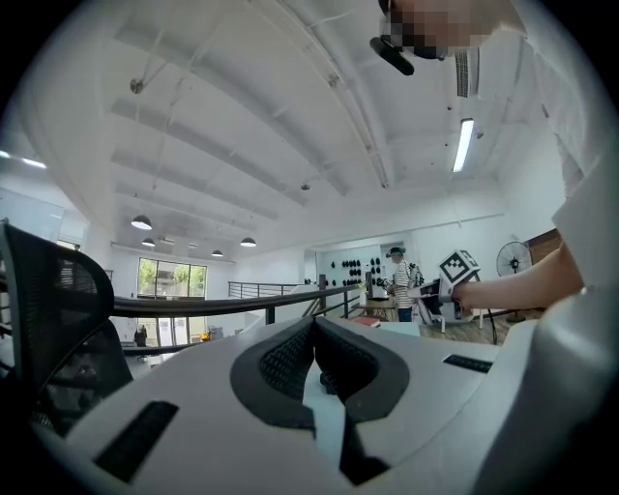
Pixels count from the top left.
Estimate depth: point [245, 214]. Answer in m. ~4.73m
Give the depth of point [191, 192] relative to the camera. Answer in m. ~3.22m
Along the viewing direction, how far away is point [389, 305] (m)? ~1.73m
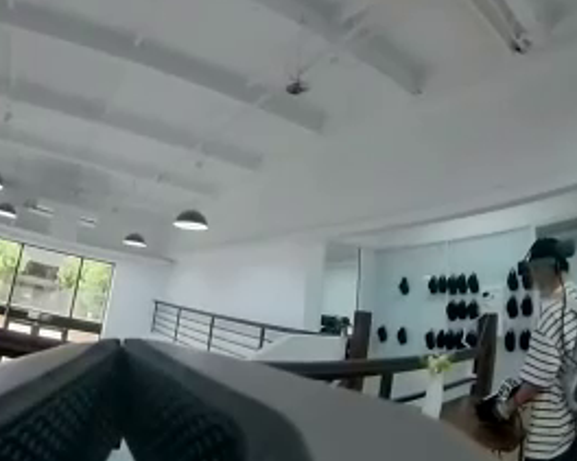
Estimate depth: point [283, 352]. Answer in m. ~3.14m
Give the depth of point [359, 313] relative to the camera. Answer in m. ~3.80m
Along the viewing direction, how far away is point [228, 12] (m)? ~2.52m
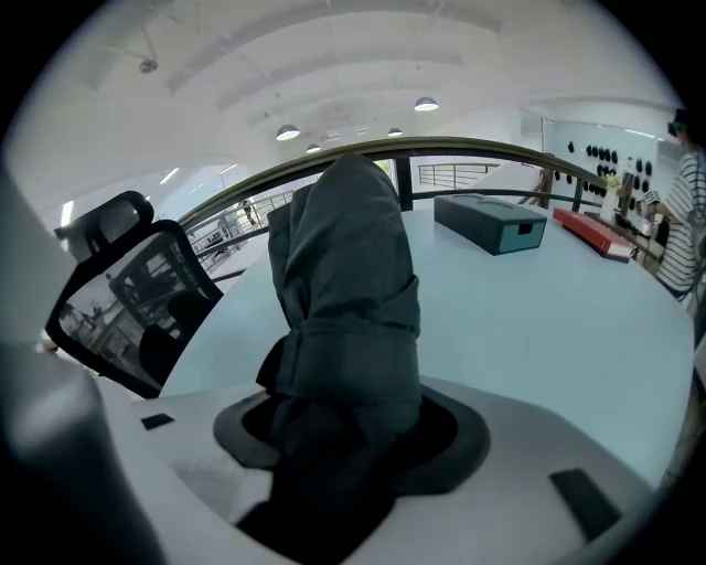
Estimate depth: point [449, 283]. Answer in m. ~0.22m
Give the depth of point [239, 383] relative to the camera. Answer in m. ~0.16m
Along the viewing direction, how far away is point [227, 254] (m)? ~3.05m
